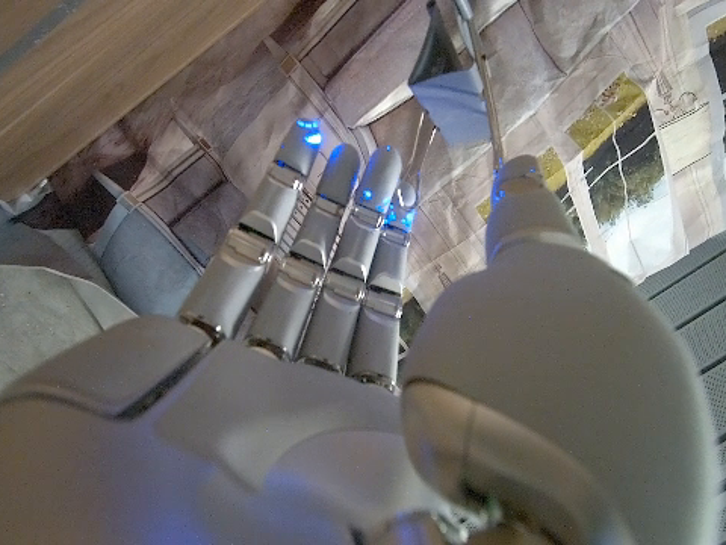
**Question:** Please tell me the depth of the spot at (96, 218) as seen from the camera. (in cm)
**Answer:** About 56.6 cm from the camera.

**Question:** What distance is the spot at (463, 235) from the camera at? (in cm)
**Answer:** The spot at (463, 235) sits about 63.0 cm away.

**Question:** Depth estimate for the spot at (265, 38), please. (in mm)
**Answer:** Roughly 541 mm.

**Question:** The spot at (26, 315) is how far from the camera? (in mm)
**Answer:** It's 484 mm away.

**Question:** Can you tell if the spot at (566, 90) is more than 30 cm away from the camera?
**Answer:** Yep.

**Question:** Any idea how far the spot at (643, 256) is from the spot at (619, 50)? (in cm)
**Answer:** That's roughly 39.9 cm.

